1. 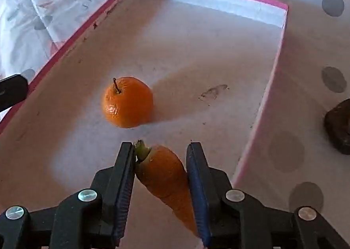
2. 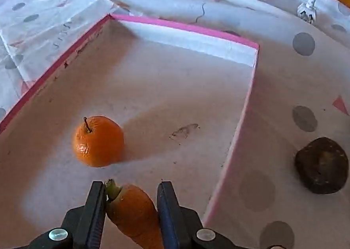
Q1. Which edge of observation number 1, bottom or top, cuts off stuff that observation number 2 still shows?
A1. top

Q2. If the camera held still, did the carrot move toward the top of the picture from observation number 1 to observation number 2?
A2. no

